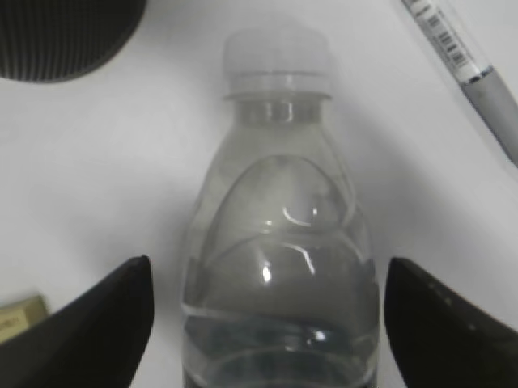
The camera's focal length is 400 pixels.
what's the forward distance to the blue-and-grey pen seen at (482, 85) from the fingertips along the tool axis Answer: 4.2 centimetres or so.
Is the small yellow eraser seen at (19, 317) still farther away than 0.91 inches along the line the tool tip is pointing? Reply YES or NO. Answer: NO
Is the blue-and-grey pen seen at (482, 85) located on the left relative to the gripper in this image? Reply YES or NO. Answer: NO
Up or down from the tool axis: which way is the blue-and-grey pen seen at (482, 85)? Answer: It's up.
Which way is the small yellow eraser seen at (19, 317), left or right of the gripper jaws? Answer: Left, as far as I can tell.
